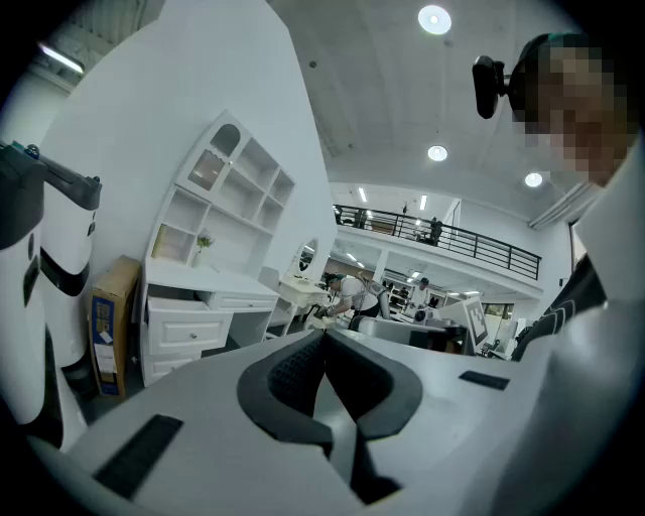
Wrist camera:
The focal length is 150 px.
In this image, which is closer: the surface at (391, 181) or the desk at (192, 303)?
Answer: The desk at (192, 303) is closer.
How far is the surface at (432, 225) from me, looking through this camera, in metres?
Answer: The surface at (432, 225) sits about 4.453 metres away.
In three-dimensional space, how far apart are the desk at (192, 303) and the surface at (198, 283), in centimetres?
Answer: 14.1 centimetres or so.
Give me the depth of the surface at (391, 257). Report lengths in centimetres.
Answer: Around 505.4 centimetres.
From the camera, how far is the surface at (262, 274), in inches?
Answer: About 73.7 inches from the camera.
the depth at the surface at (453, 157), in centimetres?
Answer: Close to 348.8 centimetres.
